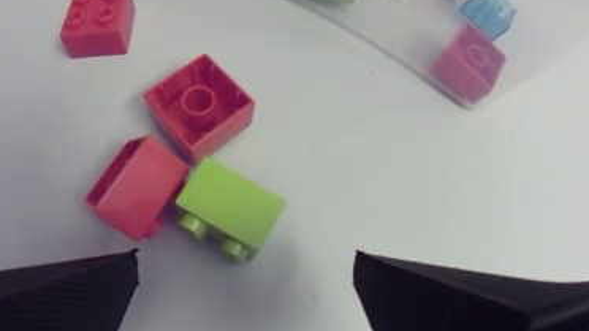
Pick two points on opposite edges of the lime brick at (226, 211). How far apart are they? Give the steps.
Physical size ~ 3.1 cm
Edge pixels: (184, 187), (268, 235)
Size in pixels = sqrt((268 - 184)**2 + (235 - 187)**2) = 97 px
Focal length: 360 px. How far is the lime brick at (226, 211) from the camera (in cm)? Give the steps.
Distance from the camera = focal length * physical size / size in pixels = 360 * 3.1 / 97 = 11.5 cm
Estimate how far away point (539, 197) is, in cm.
15.9
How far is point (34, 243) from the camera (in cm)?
13.3
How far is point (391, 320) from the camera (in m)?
0.080
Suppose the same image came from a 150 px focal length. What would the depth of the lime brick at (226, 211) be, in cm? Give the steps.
Distance from the camera = focal length * physical size / size in pixels = 150 * 3.1 / 97 = 4.8 cm
